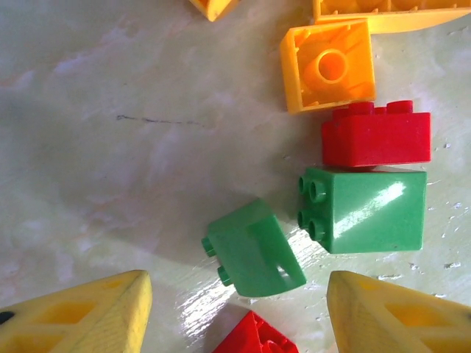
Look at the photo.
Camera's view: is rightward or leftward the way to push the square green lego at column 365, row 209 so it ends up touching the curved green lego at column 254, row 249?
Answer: leftward
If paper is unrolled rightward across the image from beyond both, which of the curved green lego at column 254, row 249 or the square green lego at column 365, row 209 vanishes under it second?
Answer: the square green lego
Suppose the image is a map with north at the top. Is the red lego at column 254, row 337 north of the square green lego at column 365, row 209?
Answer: no
